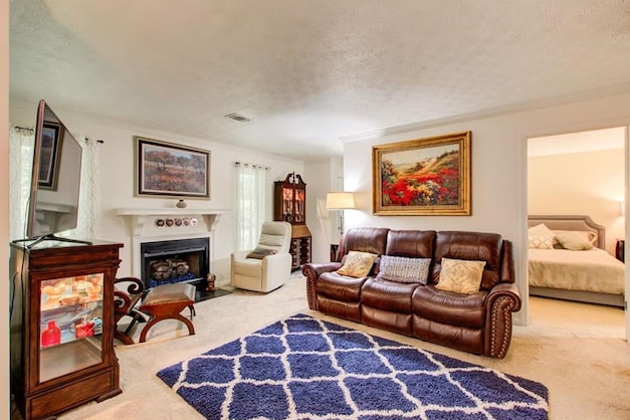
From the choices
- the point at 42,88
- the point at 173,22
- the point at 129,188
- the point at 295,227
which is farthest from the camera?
the point at 295,227

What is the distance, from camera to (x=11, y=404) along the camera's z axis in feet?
6.08

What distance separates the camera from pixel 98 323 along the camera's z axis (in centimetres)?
197

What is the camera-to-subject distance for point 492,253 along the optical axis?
9.76 ft

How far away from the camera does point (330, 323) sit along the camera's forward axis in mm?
3198

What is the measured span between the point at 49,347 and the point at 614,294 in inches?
223

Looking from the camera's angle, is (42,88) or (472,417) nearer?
(472,417)

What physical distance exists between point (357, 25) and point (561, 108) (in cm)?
257

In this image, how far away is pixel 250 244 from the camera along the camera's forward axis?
5.37 meters

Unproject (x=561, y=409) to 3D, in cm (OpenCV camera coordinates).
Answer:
(153, 124, 182)

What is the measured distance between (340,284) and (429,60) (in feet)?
7.54

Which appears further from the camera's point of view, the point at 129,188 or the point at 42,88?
the point at 129,188

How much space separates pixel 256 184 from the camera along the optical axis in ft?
18.0

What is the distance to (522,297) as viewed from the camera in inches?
124

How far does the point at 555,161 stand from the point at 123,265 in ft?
25.3

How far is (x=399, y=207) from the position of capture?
3992mm

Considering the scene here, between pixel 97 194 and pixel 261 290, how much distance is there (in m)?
2.41

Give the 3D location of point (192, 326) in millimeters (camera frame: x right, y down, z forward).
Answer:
(-1213, 1149, 2882)

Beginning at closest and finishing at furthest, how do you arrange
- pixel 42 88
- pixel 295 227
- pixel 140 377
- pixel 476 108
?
1. pixel 140 377
2. pixel 42 88
3. pixel 476 108
4. pixel 295 227

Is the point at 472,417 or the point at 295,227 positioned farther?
the point at 295,227

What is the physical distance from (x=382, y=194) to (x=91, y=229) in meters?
3.66

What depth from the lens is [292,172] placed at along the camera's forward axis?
6279 mm

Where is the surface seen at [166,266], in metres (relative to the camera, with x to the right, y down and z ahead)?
(-2.21, 0.84, 4.32)
